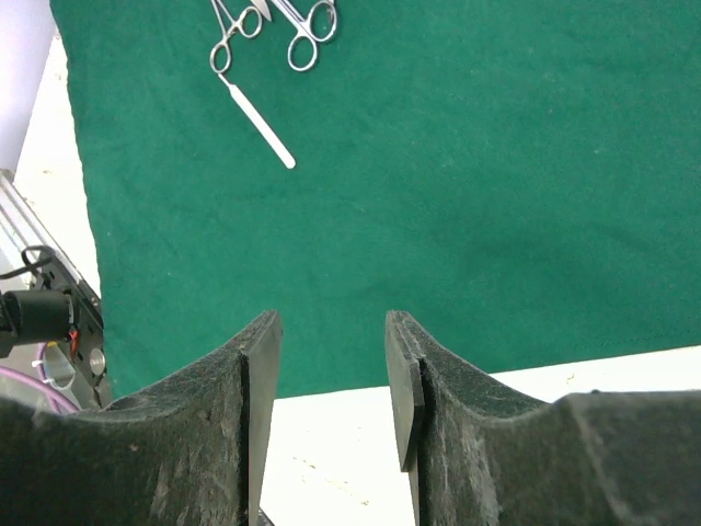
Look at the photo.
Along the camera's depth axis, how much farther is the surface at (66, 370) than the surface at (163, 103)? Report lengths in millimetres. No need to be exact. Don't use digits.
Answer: one hundred three millimetres
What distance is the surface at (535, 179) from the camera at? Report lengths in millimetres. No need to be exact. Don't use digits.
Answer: two hundred forty-seven millimetres
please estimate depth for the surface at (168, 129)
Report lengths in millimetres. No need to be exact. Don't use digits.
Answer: four hundred twenty millimetres
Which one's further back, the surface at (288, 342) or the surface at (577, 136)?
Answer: the surface at (288, 342)
